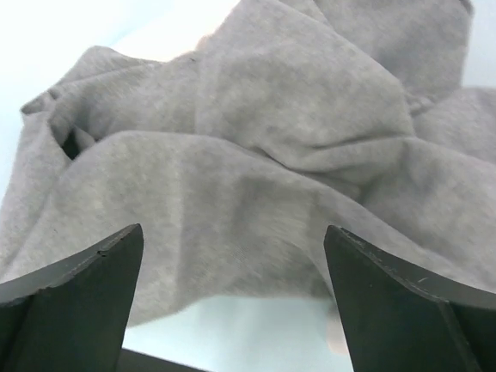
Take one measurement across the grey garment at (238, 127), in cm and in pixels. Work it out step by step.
Physical span: about 18.5 cm
Edge pixels: (229, 16), (253, 295)
Span in pixels = sqrt((253 - 229)^2 + (295 - 16)^2) = 280 px
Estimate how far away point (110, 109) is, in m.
0.251
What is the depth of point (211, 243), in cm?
19.1
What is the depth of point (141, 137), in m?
0.197
